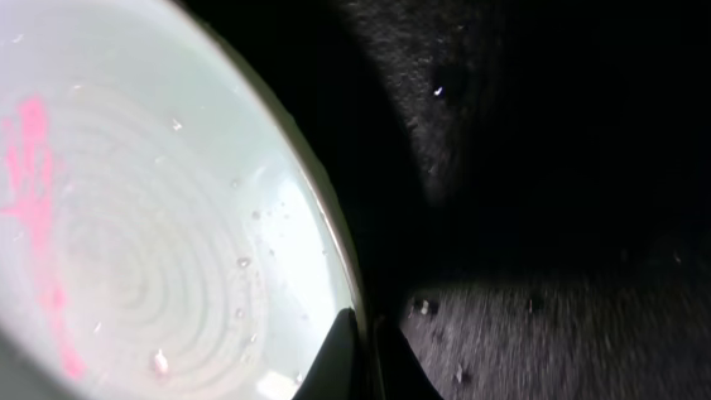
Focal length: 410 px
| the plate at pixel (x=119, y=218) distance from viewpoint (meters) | 0.129 |
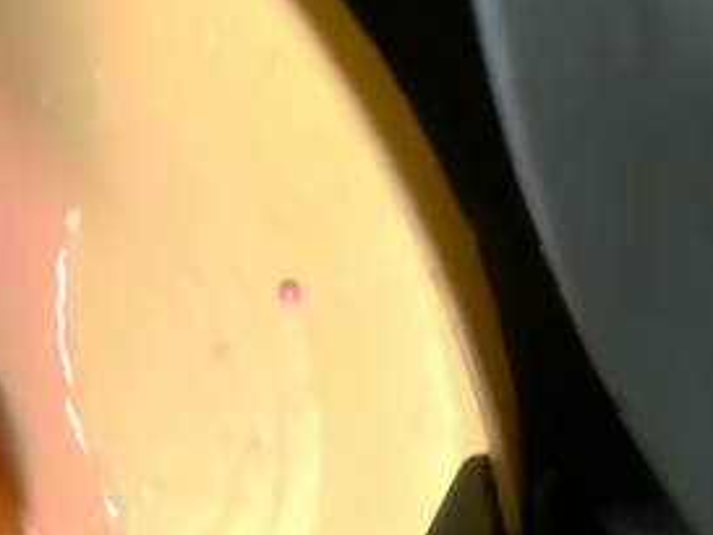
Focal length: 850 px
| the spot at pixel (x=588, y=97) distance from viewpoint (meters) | 0.081 |
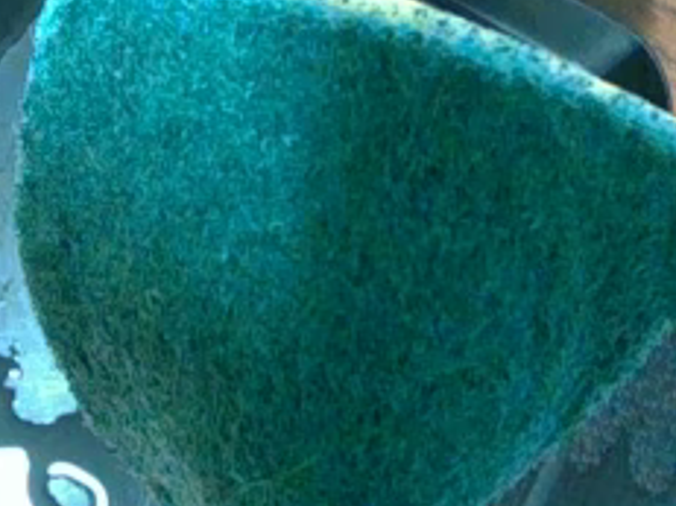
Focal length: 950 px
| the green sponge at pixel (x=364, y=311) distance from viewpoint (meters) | 0.069 |
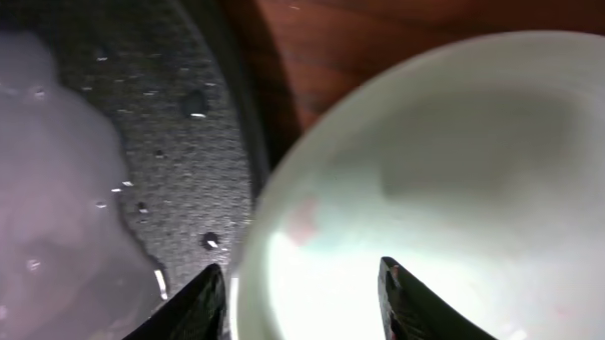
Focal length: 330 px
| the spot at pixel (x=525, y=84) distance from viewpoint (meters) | 0.124 |
